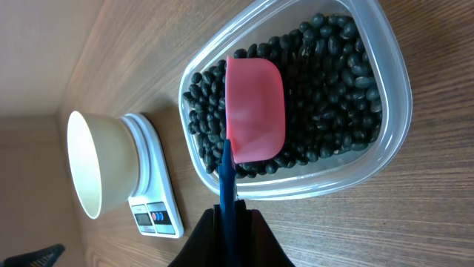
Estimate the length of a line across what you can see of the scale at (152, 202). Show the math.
Physical span ≈ 21.4 cm
Edges: (128, 113), (161, 236)
Span in pixels = sqrt((161 - 128)^2 + (236 - 113)^2) = 127 px
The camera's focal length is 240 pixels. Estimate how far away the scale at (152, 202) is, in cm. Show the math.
Distance = focal length * physical span / span in pixels = 240 * 21.4 / 127 = 40.4 cm
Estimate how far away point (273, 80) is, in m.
0.145
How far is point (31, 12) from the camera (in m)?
0.466
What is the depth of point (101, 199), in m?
0.320
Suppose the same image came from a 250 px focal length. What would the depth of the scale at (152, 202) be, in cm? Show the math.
Distance = focal length * physical span / span in pixels = 250 * 21.4 / 127 = 42.1 cm
